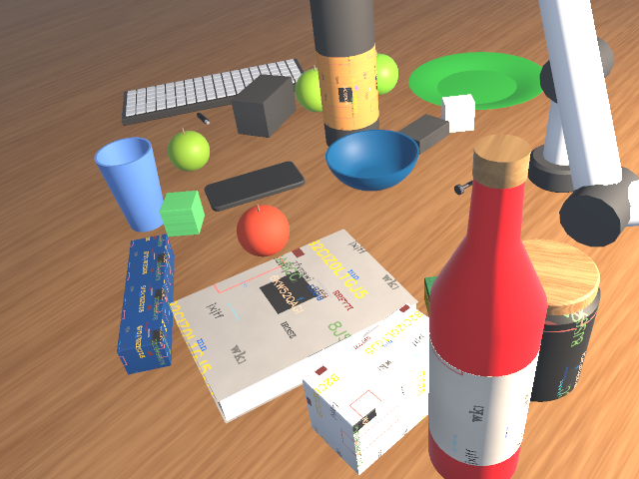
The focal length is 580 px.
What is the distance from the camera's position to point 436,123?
91.2 centimetres

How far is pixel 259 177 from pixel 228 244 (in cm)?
15.0

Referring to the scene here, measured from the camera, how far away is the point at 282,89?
3.258 ft

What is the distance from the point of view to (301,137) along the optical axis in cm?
97.5

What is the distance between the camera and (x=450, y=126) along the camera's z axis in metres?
0.926

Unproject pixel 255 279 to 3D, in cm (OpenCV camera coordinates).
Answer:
(-7.3, 4.5, 65.7)

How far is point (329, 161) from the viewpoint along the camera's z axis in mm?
838

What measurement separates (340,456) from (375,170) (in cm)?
46.2

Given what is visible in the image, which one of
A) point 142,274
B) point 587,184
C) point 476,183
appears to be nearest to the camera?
point 476,183

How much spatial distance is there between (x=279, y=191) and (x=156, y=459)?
16.74 inches

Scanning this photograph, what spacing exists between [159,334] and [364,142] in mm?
438

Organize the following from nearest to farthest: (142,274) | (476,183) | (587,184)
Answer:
(476,183), (587,184), (142,274)

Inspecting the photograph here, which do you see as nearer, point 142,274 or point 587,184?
point 587,184

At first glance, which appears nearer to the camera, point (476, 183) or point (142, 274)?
point (476, 183)

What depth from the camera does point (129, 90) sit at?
1.211 meters

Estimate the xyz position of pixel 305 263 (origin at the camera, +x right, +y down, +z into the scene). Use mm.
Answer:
(-17, 28, 669)

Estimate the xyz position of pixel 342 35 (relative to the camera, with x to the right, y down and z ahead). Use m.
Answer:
(0.032, -0.281, 0.802)

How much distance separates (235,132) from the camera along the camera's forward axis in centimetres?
101.5

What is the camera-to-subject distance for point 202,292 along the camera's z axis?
0.650m

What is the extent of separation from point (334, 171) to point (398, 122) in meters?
0.235

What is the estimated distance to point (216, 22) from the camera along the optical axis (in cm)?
149.5

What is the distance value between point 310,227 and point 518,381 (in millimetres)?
429

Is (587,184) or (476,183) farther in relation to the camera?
(587,184)
